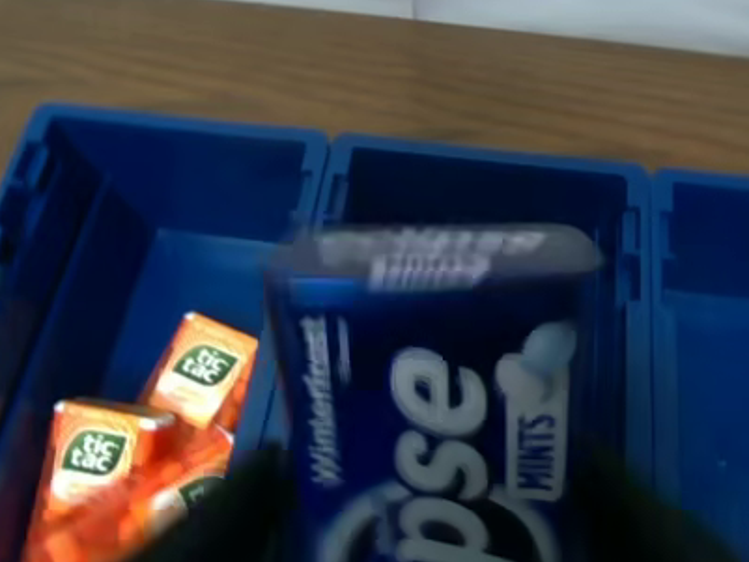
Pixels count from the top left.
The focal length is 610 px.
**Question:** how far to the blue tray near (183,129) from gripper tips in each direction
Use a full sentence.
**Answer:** Along the gripper's own axes, the blue tray is offset from the fingertips by 3.4 inches to the left, 0.6 inches up and 4.8 inches forward.

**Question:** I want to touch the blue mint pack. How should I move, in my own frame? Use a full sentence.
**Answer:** The end effector reaches the blue mint pack with its fingertips after moving 0.0 inches to the left, 0.7 inches up and 0.6 inches back.

